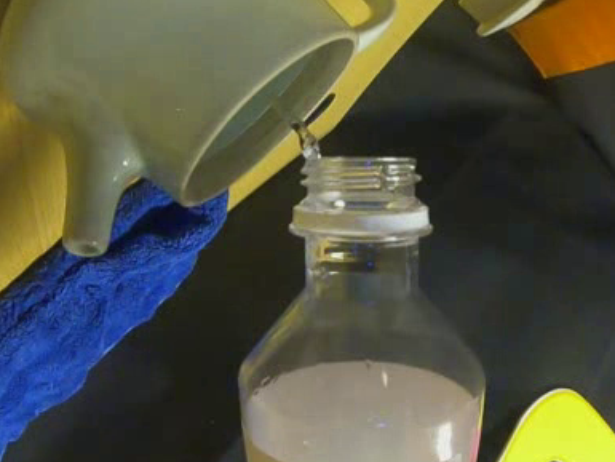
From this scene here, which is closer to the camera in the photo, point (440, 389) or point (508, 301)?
point (440, 389)

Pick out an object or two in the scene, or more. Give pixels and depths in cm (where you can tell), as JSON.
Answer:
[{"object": "bottle", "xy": [363, 438], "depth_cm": 9.4}, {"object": "towel", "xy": [19, 374]}, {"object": "teapot", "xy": [163, 47]}]

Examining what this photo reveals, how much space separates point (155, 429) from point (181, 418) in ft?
0.101

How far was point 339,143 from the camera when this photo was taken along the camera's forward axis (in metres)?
0.729

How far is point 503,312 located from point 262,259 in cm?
35.2

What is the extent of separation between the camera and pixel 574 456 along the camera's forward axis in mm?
612

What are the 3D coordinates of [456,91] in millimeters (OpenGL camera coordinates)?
(230, 255, -759)

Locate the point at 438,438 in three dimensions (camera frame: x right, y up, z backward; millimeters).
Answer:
(27, -48, -94)

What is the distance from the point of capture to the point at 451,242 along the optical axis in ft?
2.282

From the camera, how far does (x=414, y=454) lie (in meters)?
0.093

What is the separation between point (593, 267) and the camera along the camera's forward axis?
763 mm

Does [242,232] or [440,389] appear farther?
[242,232]

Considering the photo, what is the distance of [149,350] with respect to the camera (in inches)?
20.09

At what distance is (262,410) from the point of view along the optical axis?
0.341 ft

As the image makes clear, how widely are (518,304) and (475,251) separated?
11.1 centimetres

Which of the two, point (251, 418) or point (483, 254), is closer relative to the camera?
point (251, 418)

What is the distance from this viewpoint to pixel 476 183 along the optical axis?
0.731 meters
